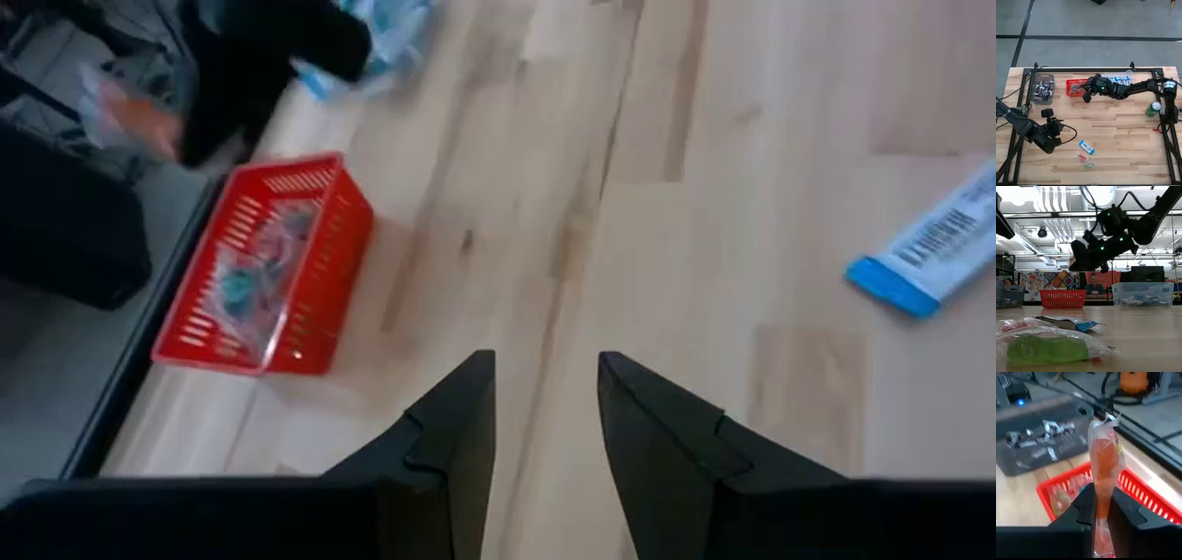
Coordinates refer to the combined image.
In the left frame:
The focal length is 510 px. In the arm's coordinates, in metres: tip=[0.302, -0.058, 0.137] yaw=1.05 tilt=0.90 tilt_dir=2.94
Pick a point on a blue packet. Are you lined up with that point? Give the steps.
Blue packet: at (937, 246)
Where the gripper would land, going straight down: (647, 466)
Offset right in the picture ~ 0.131 m
Offset up in the picture ~ 0.075 m
Picture right, in the arm's axes = (cos(yaw), sin(yaw)) = (cos(1.05), sin(1.05)) = (0.498, 0.867)
Picture up, in the arm's axes = (-sin(yaw), cos(yaw)) = (-0.867, 0.498)
Move = offset right * picture right + offset up * picture up = 0.131 * (0.498, 0.867) + 0.075 * (-0.867, 0.498) = (0.000, 0.151) m
New position = tip + move = (0.302, -0.058) + (0.000, 0.151) = (0.302, 0.093) m
Distance to move = sqrt(0.000**2 + 0.151**2) = 0.151 m
Lined up (within 0.02 m)? 0.151 >= 0.02, so no
